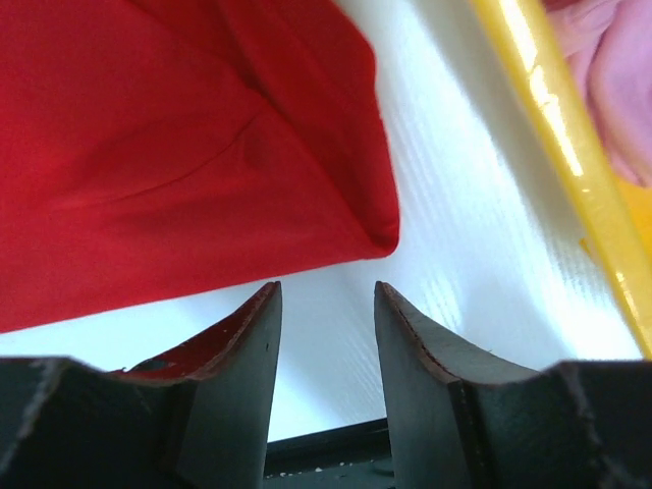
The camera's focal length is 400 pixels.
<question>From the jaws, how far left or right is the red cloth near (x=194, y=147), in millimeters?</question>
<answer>From here, 59 mm left.</answer>
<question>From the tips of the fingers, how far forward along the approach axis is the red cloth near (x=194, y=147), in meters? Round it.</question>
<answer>That'd be 0.07 m.</answer>
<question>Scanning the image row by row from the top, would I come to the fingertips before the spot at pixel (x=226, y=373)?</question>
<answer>Yes.</answer>
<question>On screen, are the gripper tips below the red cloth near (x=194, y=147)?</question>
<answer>Yes.</answer>
